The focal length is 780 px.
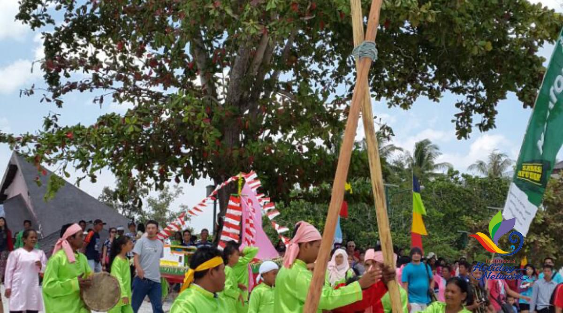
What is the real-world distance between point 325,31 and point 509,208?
34.7 feet

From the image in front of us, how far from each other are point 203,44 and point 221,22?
2413 mm

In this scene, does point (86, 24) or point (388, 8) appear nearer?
point (388, 8)

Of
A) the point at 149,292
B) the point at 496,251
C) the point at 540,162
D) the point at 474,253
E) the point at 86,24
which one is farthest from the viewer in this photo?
the point at 474,253

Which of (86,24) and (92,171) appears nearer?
(92,171)

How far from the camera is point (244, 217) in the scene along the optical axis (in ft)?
44.0

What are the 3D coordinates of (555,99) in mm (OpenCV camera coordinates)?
(2645, -548, 7551)

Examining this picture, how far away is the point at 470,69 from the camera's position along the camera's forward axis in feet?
57.5

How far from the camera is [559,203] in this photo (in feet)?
116

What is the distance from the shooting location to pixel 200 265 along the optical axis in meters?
5.55

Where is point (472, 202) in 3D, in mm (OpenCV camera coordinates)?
(12131, 2947, 49594)

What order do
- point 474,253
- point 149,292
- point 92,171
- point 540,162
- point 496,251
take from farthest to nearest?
point 474,253
point 92,171
point 149,292
point 496,251
point 540,162

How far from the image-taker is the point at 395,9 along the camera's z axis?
13.6 metres

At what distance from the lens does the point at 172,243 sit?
51.8 ft

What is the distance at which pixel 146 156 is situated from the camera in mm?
16484

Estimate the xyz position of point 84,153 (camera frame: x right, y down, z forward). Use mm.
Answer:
(-3909, -65, 15523)

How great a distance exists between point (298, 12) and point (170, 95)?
348cm

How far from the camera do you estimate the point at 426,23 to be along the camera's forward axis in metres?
14.9

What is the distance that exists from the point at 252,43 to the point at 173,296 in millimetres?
8045

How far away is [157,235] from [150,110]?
3.73 meters

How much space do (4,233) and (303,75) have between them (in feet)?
24.8

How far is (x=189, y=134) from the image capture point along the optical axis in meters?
15.7

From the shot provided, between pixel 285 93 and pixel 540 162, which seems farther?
pixel 285 93
